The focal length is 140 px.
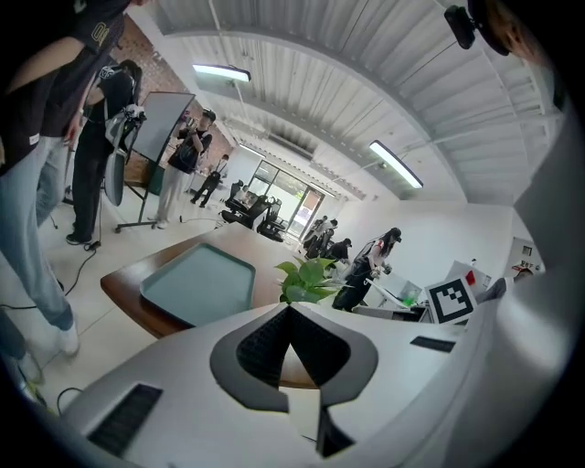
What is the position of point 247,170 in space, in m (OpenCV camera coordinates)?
(-1.653, -2.392, 4.929)

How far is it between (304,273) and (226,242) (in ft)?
1.623

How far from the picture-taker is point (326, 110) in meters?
1.988

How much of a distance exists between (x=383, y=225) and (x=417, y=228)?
1.019 m

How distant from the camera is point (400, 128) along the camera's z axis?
4.874ft

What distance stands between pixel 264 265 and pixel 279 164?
5091mm

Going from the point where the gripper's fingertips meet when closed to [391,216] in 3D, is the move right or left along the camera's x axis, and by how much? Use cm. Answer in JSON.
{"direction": "right", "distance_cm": 278.3}

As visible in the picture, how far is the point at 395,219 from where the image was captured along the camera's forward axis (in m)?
3.129

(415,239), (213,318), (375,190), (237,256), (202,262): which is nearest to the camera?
(213,318)

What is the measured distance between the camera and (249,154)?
4.829 metres

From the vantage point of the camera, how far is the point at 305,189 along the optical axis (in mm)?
5170

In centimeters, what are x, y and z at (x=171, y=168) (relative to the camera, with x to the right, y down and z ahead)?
(-161.1, -86.8, 142.9)

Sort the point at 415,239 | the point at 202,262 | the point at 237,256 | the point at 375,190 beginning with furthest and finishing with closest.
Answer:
the point at 375,190, the point at 415,239, the point at 237,256, the point at 202,262

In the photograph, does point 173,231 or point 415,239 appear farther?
point 415,239

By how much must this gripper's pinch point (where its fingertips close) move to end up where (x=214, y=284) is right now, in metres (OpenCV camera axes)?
(-0.226, 0.098, 0.245)

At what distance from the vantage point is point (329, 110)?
76.92 inches

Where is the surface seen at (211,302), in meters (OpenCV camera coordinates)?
(-0.193, 0.171, 0.291)

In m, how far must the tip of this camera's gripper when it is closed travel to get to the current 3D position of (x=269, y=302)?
0.362

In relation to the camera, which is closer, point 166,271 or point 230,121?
point 166,271

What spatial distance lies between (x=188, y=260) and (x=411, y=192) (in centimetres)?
442.0

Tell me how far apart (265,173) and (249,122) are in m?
1.901

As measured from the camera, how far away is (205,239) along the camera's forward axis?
21.80 inches

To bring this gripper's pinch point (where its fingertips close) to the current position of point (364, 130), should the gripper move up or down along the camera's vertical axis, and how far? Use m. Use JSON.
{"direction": "up", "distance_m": 1.927}

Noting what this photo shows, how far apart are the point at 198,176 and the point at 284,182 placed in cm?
306.2

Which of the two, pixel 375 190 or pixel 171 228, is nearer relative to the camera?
pixel 171 228

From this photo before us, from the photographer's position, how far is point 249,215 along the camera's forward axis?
2.549m

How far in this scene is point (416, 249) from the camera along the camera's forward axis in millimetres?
2297
